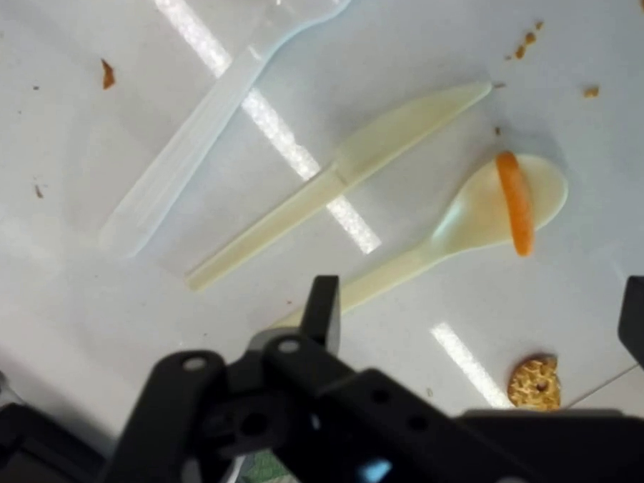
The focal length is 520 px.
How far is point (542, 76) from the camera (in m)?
0.19
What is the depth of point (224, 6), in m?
0.18
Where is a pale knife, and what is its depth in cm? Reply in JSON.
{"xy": [340, 171], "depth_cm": 20.3}
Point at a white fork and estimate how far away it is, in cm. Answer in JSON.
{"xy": [190, 142], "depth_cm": 19.6}
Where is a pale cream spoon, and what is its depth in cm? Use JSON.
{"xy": [411, 264], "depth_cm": 22.3}
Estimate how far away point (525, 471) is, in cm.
7.3
